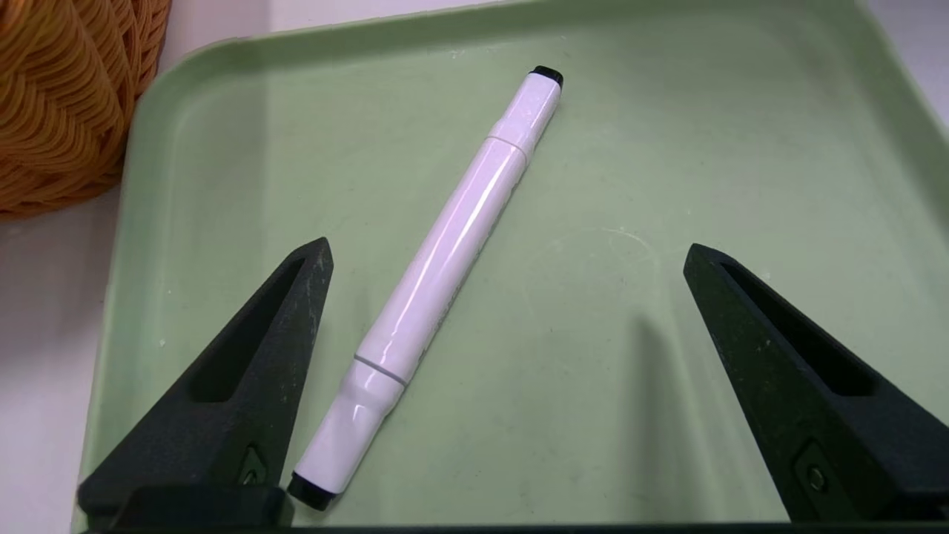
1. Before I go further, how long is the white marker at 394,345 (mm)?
151 millimeters
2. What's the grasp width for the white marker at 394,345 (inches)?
0.6 inches
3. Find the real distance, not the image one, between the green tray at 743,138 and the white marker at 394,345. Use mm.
141 millimeters
